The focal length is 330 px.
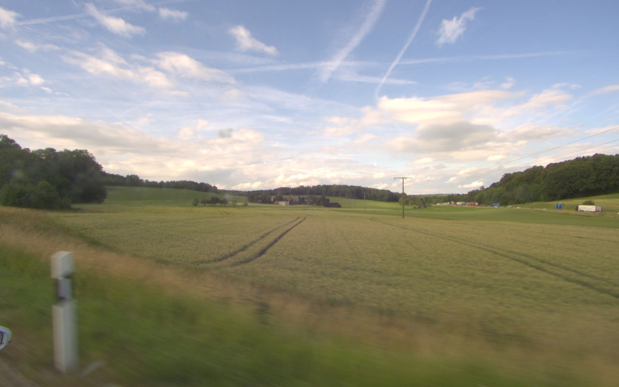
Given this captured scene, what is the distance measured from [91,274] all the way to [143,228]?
33049 mm

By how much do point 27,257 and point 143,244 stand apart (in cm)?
2028

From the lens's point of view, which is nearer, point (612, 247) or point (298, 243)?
point (298, 243)

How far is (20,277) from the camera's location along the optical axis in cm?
703

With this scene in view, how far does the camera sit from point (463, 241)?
37429mm

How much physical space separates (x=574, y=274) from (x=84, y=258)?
25748mm

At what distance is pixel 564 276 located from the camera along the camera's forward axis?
20.9m

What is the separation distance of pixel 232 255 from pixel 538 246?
30.2 metres

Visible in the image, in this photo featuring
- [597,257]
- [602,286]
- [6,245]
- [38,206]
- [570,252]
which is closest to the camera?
[6,245]

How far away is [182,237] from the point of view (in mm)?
31676

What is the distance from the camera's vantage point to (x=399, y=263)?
22.6 m

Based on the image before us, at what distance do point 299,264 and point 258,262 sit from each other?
2.66 metres

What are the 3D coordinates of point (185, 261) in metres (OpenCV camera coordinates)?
(-8.05, 4.26, 21.38)

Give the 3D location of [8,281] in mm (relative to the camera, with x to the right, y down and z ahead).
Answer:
(-5535, 1563, 6007)

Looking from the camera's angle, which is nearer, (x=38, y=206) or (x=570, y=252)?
(x=570, y=252)

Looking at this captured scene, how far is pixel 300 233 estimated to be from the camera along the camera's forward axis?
3922cm

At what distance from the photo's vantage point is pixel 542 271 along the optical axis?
70.9 feet

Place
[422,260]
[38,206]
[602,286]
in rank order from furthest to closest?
[38,206] > [422,260] > [602,286]

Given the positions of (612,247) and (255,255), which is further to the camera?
(612,247)

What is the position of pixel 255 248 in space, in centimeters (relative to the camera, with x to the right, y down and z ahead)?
(-429, 419, 2625)

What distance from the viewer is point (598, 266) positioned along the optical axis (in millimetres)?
22774

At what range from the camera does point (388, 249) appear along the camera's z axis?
28502 millimetres

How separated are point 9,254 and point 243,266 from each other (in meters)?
12.3
